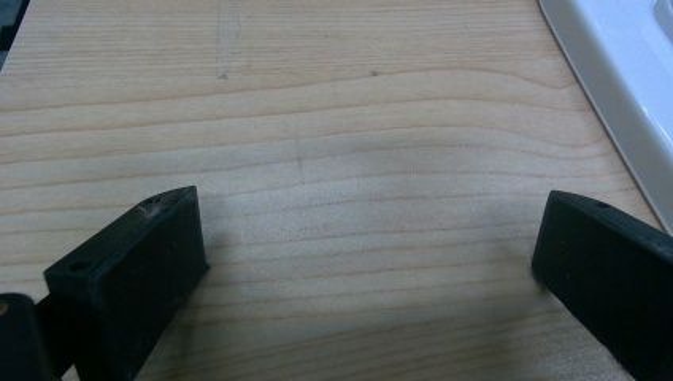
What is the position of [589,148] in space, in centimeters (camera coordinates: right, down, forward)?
(8.4, -1.4, 11.2)

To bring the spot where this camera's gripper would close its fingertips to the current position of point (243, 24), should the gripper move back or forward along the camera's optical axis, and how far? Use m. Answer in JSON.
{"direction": "forward", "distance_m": 0.022}

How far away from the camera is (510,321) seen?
0.294ft

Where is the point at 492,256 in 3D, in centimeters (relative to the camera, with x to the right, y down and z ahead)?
(4.5, 1.9, 9.7)

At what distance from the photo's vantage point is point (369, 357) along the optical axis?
86 mm

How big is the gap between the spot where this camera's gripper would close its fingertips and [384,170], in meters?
0.014

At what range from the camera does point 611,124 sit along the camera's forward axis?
11.6 centimetres

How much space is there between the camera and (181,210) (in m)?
0.076

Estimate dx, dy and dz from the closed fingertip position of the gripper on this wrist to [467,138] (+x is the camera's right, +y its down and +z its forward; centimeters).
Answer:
(3.3, -2.4, 0.1)

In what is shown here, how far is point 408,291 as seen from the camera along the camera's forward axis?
3.65 inches

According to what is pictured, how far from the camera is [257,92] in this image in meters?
0.121

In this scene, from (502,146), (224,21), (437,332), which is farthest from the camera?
(224,21)

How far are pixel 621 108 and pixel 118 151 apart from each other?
16.7 centimetres

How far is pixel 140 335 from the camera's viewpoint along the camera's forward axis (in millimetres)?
64

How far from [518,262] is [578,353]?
2.5 centimetres

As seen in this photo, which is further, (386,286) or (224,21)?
(224,21)

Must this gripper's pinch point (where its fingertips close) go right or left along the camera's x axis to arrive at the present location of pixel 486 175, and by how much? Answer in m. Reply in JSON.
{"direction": "right", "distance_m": 0.037}

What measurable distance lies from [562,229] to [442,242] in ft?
0.100

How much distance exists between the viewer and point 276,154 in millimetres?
110

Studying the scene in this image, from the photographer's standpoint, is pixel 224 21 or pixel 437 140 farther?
pixel 224 21

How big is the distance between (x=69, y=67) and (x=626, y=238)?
0.566 ft

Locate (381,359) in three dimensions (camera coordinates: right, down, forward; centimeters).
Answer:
(1.2, 4.3, 8.6)

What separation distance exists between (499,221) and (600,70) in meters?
0.071

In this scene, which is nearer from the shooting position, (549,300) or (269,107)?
(549,300)

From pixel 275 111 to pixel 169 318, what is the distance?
0.072 m

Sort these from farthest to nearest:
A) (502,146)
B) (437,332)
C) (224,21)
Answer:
(224,21)
(502,146)
(437,332)

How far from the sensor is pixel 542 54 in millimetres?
129
